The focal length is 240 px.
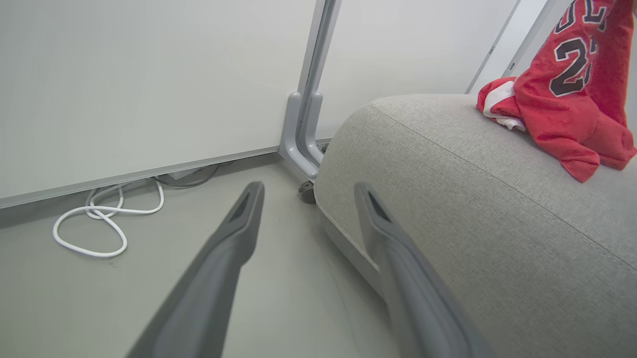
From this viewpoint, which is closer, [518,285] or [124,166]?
[518,285]

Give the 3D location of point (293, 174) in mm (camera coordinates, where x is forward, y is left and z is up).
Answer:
(741, 76, -10)

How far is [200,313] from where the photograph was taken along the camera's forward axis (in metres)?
0.056

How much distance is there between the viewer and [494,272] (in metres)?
0.263

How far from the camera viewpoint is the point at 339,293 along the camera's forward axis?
478 mm

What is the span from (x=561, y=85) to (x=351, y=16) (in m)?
0.468

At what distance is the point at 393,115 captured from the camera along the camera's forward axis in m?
0.371

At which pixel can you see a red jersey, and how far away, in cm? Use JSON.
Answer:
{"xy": [572, 99], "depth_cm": 30.0}

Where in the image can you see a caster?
[308,194]

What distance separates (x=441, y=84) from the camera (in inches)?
42.92

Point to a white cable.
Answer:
(99, 224)

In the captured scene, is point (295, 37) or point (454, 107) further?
point (295, 37)

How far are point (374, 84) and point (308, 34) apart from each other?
33.9 cm

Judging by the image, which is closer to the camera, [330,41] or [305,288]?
[305,288]

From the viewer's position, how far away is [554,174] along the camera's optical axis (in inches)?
10.59

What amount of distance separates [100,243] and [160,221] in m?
0.106

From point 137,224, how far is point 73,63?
12.18 inches

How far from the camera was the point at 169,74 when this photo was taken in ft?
1.417

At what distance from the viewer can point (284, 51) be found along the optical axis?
21.66 inches

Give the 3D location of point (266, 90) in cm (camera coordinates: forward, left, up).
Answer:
(58.2, 12.3, 19.4)

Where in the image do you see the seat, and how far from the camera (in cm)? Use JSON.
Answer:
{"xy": [473, 208], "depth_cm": 27.6}
